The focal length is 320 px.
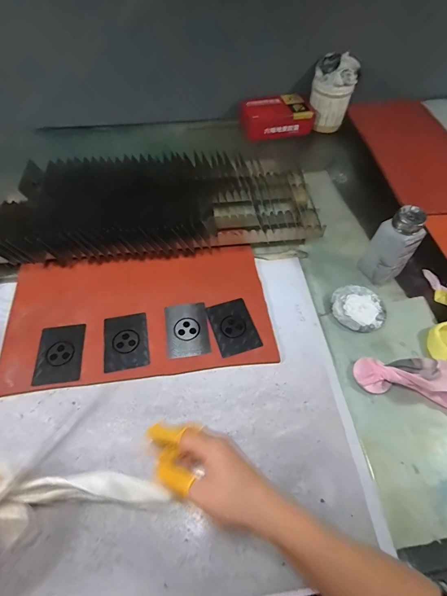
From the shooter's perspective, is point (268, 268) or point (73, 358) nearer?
point (73, 358)

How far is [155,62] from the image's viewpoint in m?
0.981

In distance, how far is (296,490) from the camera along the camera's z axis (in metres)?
0.371

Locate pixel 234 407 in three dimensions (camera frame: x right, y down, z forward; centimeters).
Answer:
(1.5, 14.3, 42.3)

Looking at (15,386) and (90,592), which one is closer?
(90,592)

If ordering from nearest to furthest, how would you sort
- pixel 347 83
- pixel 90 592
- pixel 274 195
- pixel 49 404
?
1. pixel 90 592
2. pixel 49 404
3. pixel 274 195
4. pixel 347 83

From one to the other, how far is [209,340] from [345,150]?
2.263 feet

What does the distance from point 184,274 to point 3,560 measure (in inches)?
15.91

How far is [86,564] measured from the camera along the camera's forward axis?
331 millimetres

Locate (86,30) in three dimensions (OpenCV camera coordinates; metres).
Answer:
(-0.349, -0.680, 0.822)

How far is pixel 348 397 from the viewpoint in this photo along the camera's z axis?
43.4cm

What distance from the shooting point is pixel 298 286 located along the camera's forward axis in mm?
541

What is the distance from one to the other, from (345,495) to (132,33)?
1.163m

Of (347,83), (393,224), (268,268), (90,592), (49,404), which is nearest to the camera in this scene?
(90,592)

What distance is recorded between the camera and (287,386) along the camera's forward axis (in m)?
0.437

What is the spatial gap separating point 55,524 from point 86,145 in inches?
32.33

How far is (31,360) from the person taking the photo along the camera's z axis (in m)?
0.446

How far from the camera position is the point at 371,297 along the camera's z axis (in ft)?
1.728

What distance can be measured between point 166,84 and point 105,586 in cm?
120.9

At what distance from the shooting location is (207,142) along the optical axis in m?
0.814

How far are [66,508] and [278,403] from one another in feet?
0.894

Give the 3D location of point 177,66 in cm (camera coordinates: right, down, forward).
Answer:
(-14.6, -73.1, 101.9)

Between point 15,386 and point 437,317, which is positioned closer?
point 15,386
